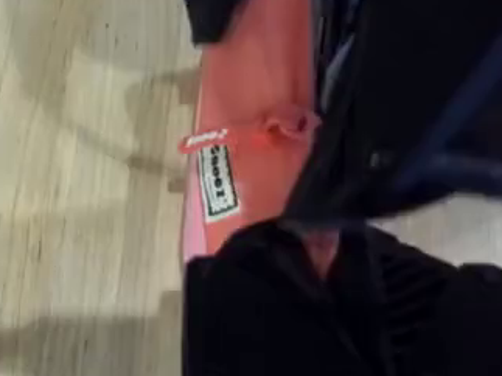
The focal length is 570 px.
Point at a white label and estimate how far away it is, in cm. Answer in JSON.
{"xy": [219, 198], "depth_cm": 21.3}
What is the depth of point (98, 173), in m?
0.288
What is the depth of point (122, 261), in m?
0.275
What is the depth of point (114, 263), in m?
0.274
